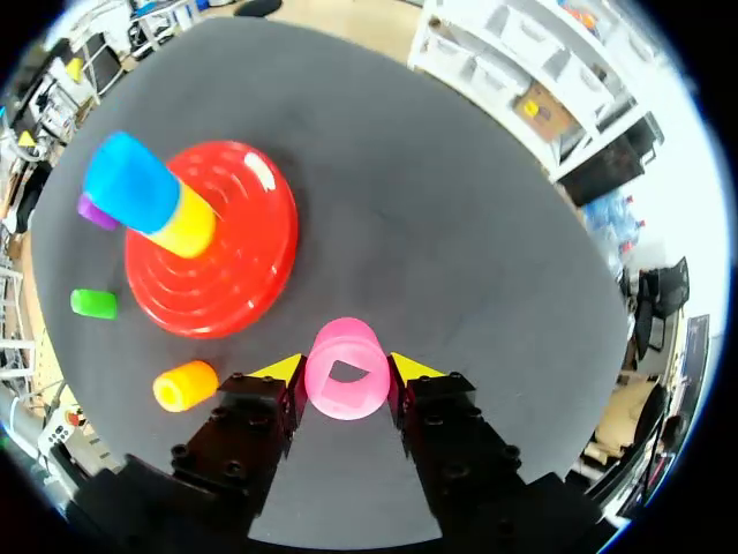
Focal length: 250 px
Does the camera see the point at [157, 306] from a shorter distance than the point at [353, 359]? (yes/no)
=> no
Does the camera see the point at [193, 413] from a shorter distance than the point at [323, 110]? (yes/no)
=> yes
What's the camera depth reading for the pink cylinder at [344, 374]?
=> approximately 17.6 centimeters
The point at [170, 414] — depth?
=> approximately 15.1 centimeters
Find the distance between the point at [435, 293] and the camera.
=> approximately 19.1 centimeters
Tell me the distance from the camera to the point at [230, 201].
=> approximately 16.7 centimeters
